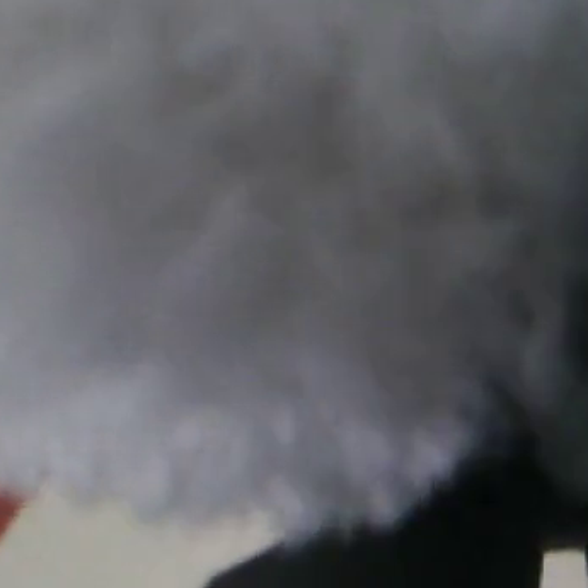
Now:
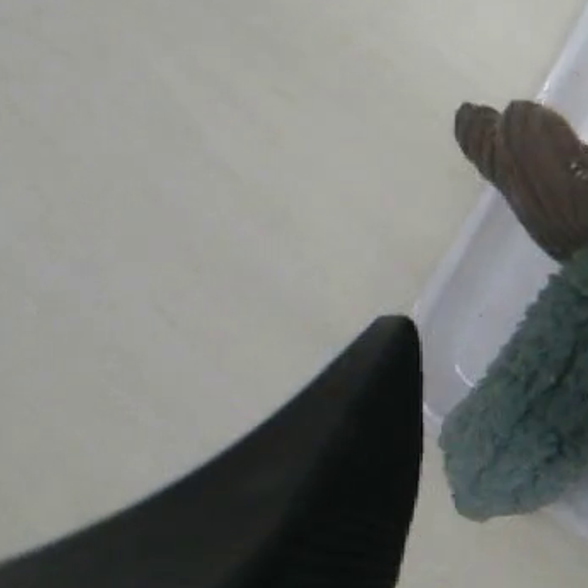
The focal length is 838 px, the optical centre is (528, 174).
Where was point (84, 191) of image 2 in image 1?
out of view
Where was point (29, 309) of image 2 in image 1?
out of view
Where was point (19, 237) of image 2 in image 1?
out of view
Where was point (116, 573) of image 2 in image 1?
on the gripper
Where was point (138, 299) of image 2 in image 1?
out of view
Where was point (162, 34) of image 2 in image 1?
out of view
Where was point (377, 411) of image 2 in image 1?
on the gripper
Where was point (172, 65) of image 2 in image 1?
out of view
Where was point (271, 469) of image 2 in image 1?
on the gripper
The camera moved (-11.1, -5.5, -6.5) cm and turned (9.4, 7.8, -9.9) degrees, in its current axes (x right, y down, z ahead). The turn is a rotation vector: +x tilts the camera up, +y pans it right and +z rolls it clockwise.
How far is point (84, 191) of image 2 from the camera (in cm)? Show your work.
In image 1: out of view, so can't triangulate
Depth ≈ 34.9 cm
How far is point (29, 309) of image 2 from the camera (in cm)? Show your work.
In image 1: out of view, so can't triangulate
Depth ≈ 34.8 cm
